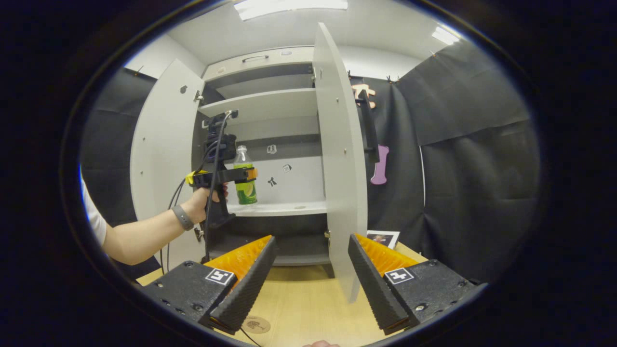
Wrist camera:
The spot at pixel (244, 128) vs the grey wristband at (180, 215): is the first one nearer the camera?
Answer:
No
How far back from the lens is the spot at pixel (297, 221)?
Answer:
Looks like 77.9 cm.
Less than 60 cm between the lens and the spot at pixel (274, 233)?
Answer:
No
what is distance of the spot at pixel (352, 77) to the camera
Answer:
Depth: 101.3 cm.
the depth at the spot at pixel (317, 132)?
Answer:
Estimated at 76.0 cm.
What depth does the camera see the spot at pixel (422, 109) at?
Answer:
78.9 cm, roughly.
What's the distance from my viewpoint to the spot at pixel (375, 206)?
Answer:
Estimated at 98.9 cm.
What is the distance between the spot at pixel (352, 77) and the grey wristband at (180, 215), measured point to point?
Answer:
Around 145.2 cm, point to point.
